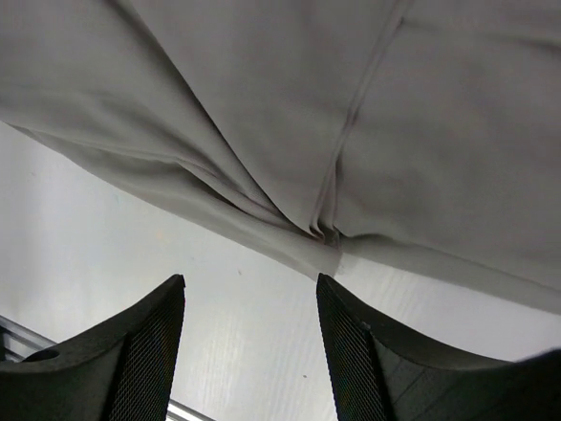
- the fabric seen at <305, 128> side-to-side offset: 3.3 centimeters right
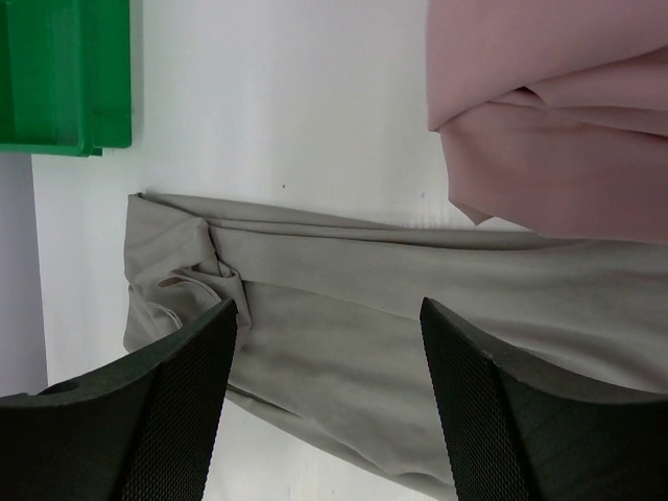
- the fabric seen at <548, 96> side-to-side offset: 5.8 centimeters right
